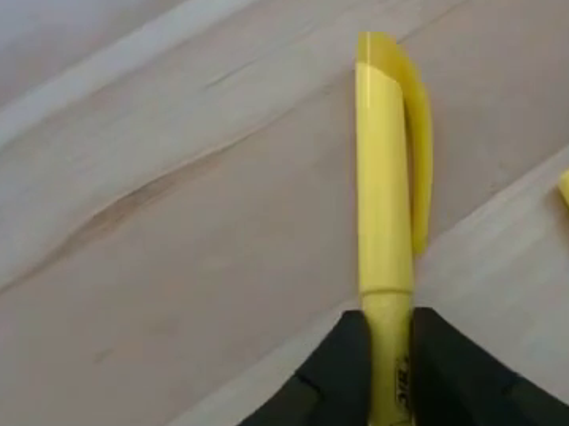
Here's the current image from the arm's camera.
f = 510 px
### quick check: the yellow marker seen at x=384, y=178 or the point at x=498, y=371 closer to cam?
the point at x=498, y=371

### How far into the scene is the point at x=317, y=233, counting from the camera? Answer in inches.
4.6 inches

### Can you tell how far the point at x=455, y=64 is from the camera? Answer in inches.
5.0 inches

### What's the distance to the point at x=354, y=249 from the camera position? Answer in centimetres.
11.5 centimetres

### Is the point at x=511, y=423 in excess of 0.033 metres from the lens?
yes

